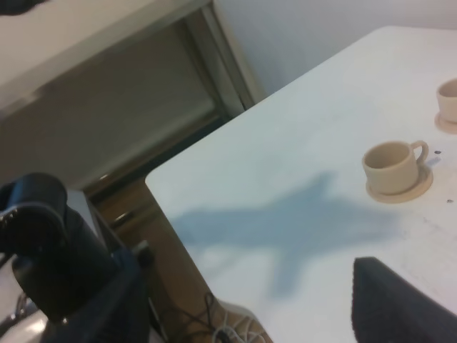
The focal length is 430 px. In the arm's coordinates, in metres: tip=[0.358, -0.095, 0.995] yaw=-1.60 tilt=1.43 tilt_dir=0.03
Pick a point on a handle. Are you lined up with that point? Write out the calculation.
Handle: pixel (419, 143)
Where the gripper would land if it went straight down: below the image
Gap right in the image: about 0.160 m
Gap up in the image: about 0.357 m
Image right, in the arm's axes = (cos(yaw), sin(yaw)) = (cos(-1.60), sin(-1.60)) = (-0.029, -1.000)
Image up, in the arm's axes = (-sin(yaw), cos(yaw)) = (1.000, -0.029)
Move = gap right * image right + gap up * image up = 0.160 * (-0.029, -1.000) + 0.357 * (1.000, -0.029) = (0.352, -0.170) m
Target = tip + move = (0.358, -0.095) + (0.352, -0.170) = (0.710, -0.265) m
Length of the move = sqrt(0.352^2 + (-0.170)^2) = 0.391 m
Lined up (within 0.02 m)? 0.391 >= 0.02, so no
